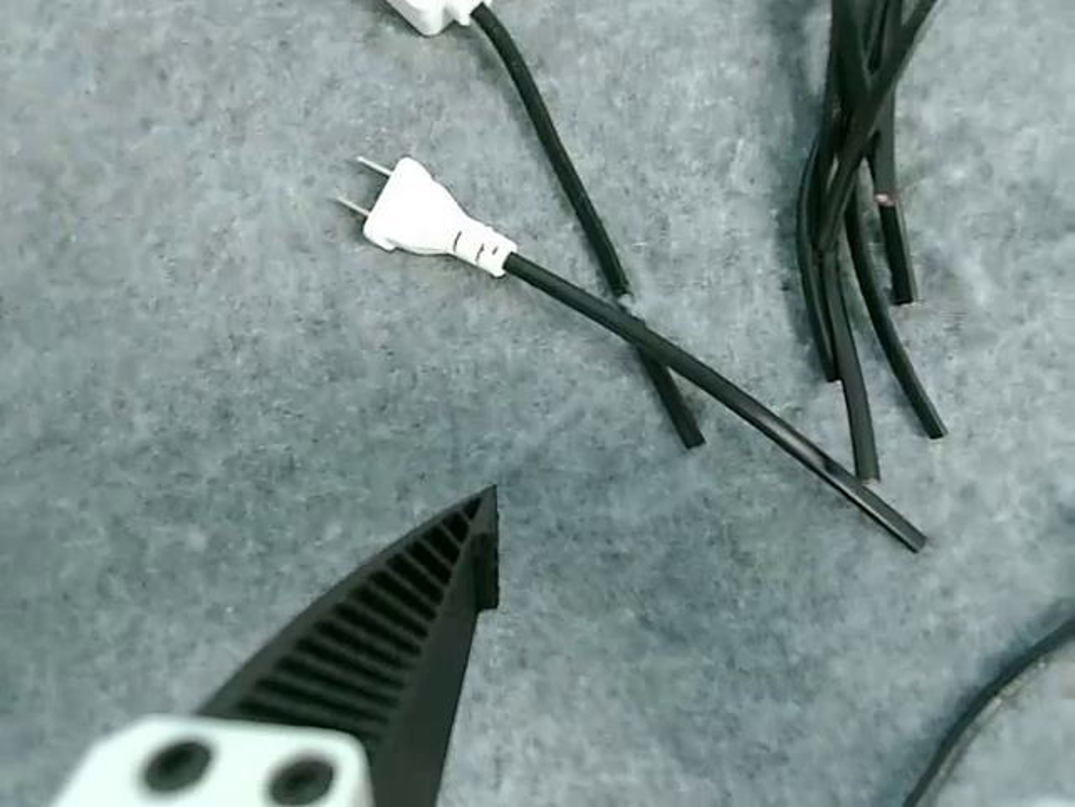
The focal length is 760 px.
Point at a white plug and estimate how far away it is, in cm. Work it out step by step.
Position in the image: (415, 217)
Opposite edges: (412, 252), (446, 188)
Apparent span = sqrt((446 - 412)^2 + (252 - 188)^2) = 72 px
Actual span: about 1.9 cm
Depth = focal length * actual span / apparent span = 760 * 1.9 / 72 = 20.1 cm
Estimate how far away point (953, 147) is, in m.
0.19
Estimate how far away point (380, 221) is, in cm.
20.0
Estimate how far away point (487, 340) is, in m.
0.21
